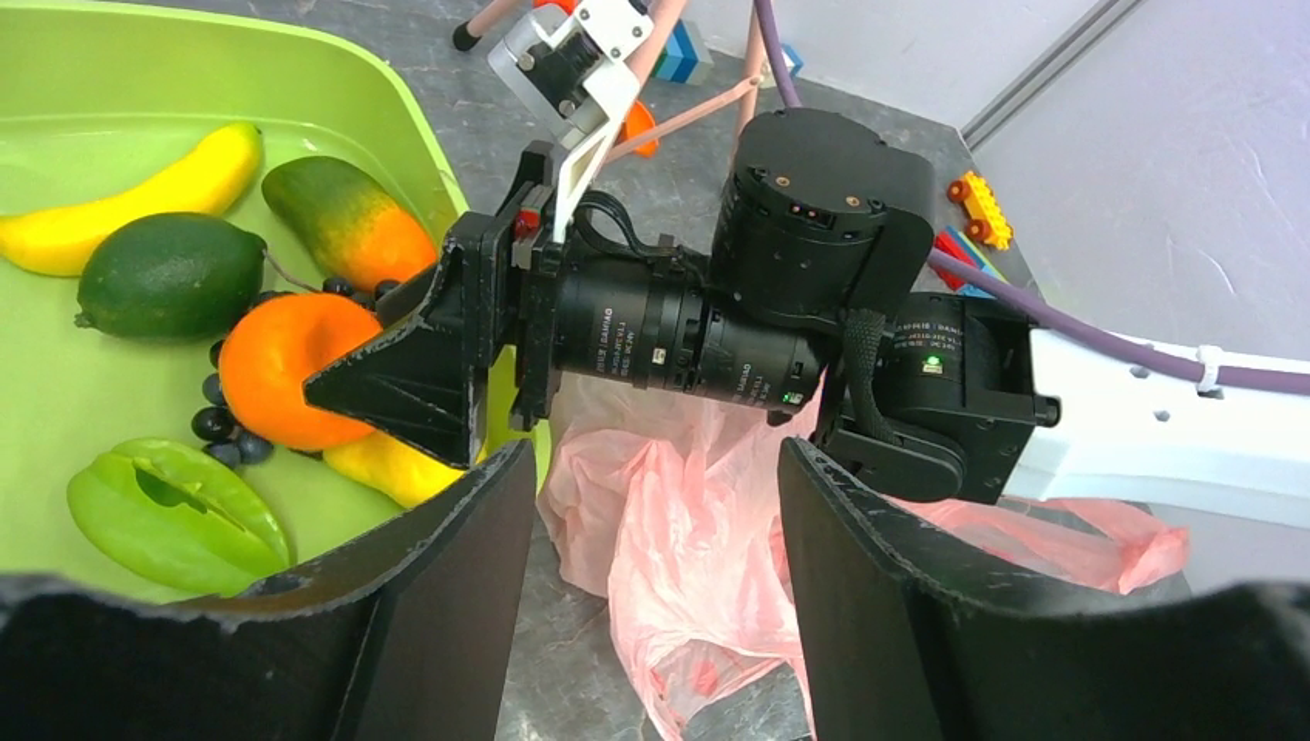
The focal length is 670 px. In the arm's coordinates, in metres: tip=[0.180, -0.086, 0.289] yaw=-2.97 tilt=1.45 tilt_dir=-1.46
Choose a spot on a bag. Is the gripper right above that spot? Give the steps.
Bag: at (657, 505)
Going straight down, the gripper lands at: (437, 649)
Error right in the picture: about 0.075 m
Error up in the picture: about 0.053 m
Picture right, in the arm's axes = (cos(yaw), sin(yaw)) = (cos(-2.97), sin(-2.97)) = (-0.985, -0.171)
Picture up, in the arm's axes = (-sin(yaw), cos(yaw)) = (0.171, -0.985)
Move = error right * picture right + error up * picture up = 0.075 * (-0.985, -0.171) + 0.053 * (0.171, -0.985) = (-0.065, -0.065) m
New position = tip + move = (0.180, -0.086) + (-0.065, -0.065) = (0.115, -0.151) m
Length of the move = sqrt((-0.065)^2 + (-0.065)^2) = 0.092 m
Lined up (within 0.02 m)? 0.092 >= 0.02, so no
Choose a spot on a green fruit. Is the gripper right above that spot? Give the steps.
Green fruit: at (170, 281)
Going straight down, the gripper lands at: (437, 649)
Error right in the picture: about -0.168 m
Error up in the picture: about 0.151 m
Picture right, in the arm's axes = (cos(yaw), sin(yaw)) = (cos(-2.97), sin(-2.97)) = (-0.985, -0.171)
Picture up, in the arm's axes = (-sin(yaw), cos(yaw)) = (0.171, -0.985)
Move = error right * picture right + error up * picture up = -0.168 * (-0.985, -0.171) + 0.151 * (0.171, -0.985) = (0.191, -0.120) m
New position = tip + move = (0.180, -0.086) + (0.191, -0.120) = (0.371, -0.206) m
Length of the move = sqrt(0.191^2 + (-0.120)^2) = 0.226 m
Lined up (within 0.02 m)? 0.226 >= 0.02, so no
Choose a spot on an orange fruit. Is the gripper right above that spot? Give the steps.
Orange fruit: at (302, 328)
Going straight down, the gripper lands at: (437, 649)
Error right in the picture: about -0.100 m
Error up in the picture: about 0.119 m
Picture right, in the arm's axes = (cos(yaw), sin(yaw)) = (cos(-2.97), sin(-2.97)) = (-0.985, -0.171)
Picture up, in the arm's axes = (-sin(yaw), cos(yaw)) = (0.171, -0.985)
Move = error right * picture right + error up * picture up = -0.100 * (-0.985, -0.171) + 0.119 * (0.171, -0.985) = (0.119, -0.100) m
New position = tip + move = (0.180, -0.086) + (0.119, -0.100) = (0.299, -0.186) m
Length of the move = sqrt(0.119^2 + (-0.100)^2) = 0.155 m
Lined up (within 0.02 m)? 0.155 >= 0.02, so no
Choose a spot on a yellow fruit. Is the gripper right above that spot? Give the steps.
Yellow fruit: at (51, 238)
Going straight down, the gripper lands at: (437, 649)
Error right in the picture: about -0.231 m
Error up in the picture: about 0.176 m
Picture right, in the arm's axes = (cos(yaw), sin(yaw)) = (cos(-2.97), sin(-2.97)) = (-0.985, -0.171)
Picture up, in the arm's axes = (-sin(yaw), cos(yaw)) = (0.171, -0.985)
Move = error right * picture right + error up * picture up = -0.231 * (-0.985, -0.171) + 0.176 * (0.171, -0.985) = (0.258, -0.134) m
New position = tip + move = (0.180, -0.086) + (0.258, -0.134) = (0.438, -0.220) m
Length of the move = sqrt(0.258^2 + (-0.134)^2) = 0.291 m
Lined up (within 0.02 m)? 0.291 >= 0.02, so no
